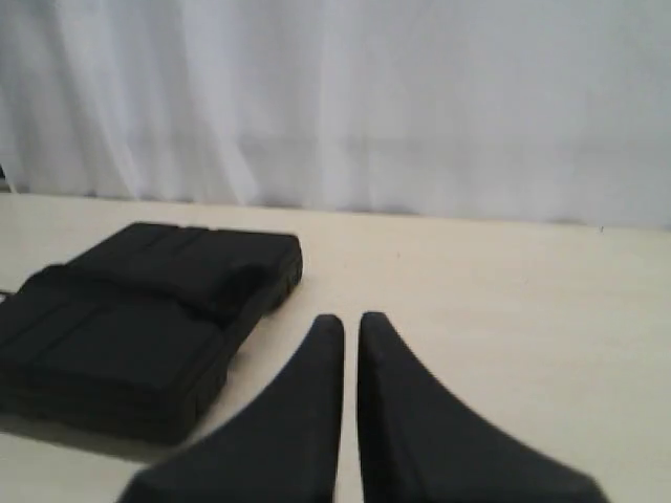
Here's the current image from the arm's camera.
How far does the camera sit from the spot at <618, 104> in centimeters? No need to be exact.
Estimated at 62 centimeters.
Which is at less depth: the spot at <45, 36> or the spot at <657, 379>?
Should be the spot at <657, 379>.
What's the depth to the case seen at <127, 326> in centimeters? No need to be exact.
That's 40 centimeters.
